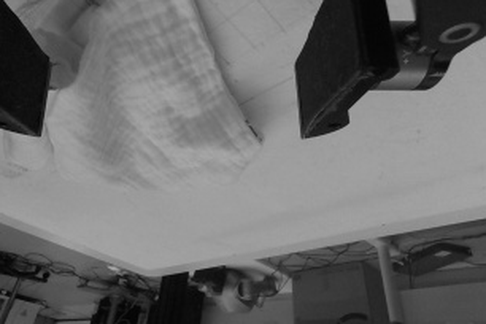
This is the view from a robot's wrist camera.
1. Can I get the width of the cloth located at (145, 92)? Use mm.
102
